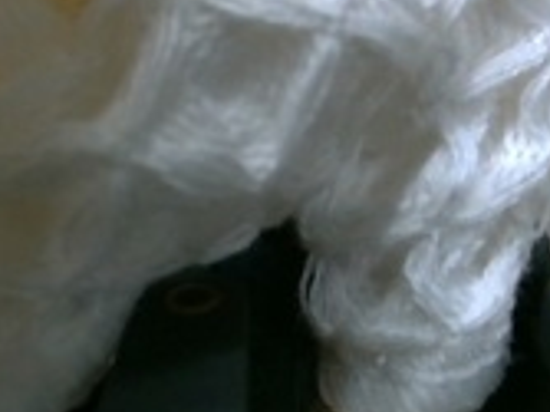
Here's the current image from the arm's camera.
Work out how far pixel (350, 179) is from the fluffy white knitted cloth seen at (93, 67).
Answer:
It's about 2.5 centimeters.
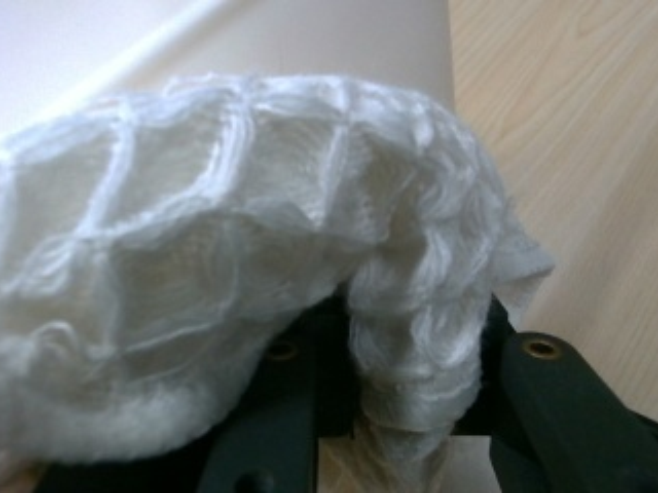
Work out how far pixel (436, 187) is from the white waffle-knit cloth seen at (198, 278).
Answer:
It's about 3.5 centimeters.
